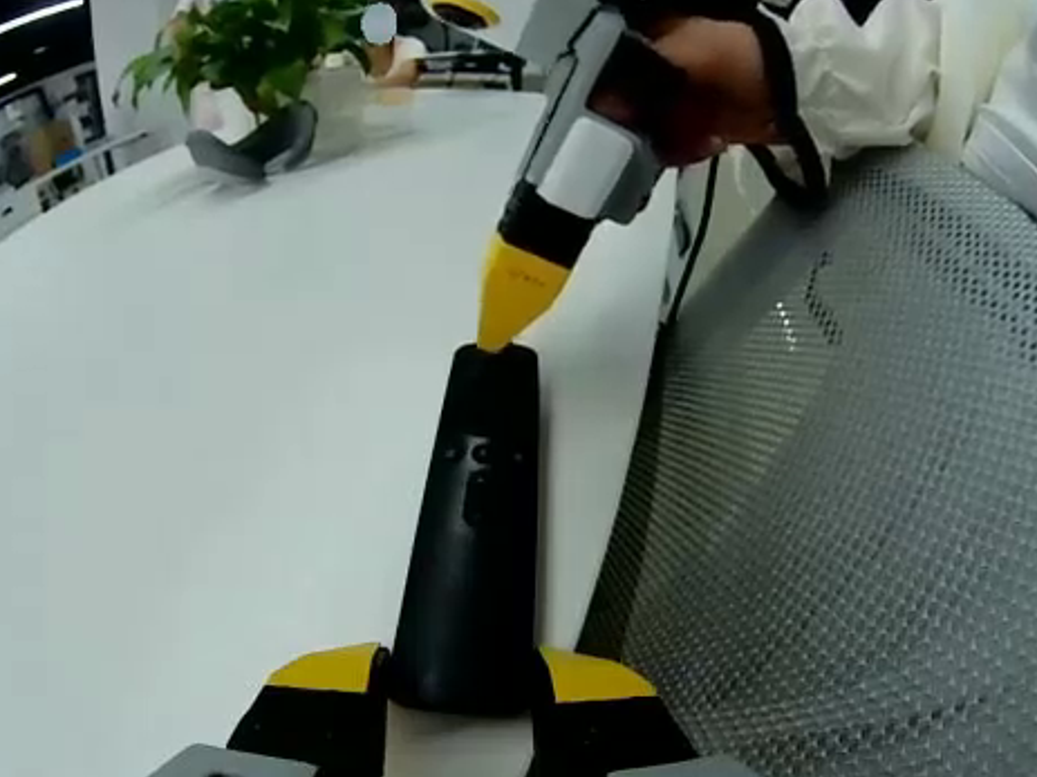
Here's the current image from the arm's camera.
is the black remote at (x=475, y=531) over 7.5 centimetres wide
no

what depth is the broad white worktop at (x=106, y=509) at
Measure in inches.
Maybe 6.0 inches.

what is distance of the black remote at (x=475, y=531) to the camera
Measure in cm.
13.3 centimetres, roughly.

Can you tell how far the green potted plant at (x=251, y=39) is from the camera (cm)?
The depth is 40.6 centimetres.

